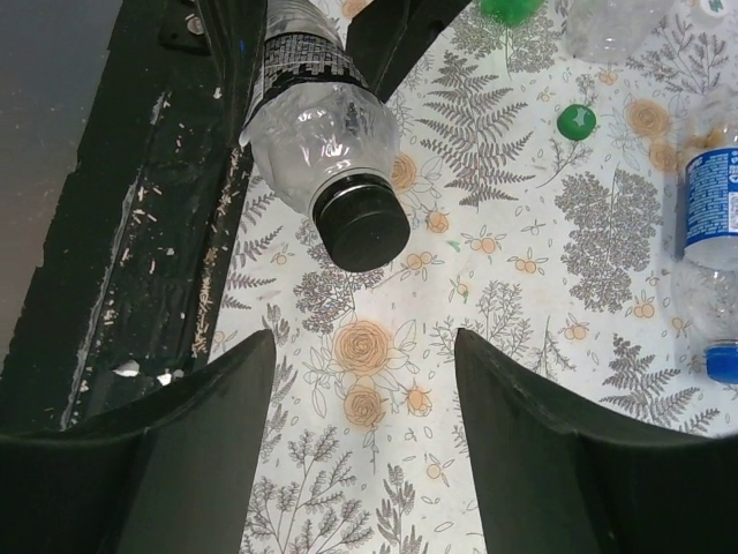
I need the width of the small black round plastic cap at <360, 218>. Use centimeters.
2.8 centimeters
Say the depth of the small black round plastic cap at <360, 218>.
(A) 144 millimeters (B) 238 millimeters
(A)
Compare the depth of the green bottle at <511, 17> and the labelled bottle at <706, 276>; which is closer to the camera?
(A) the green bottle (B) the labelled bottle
(B)
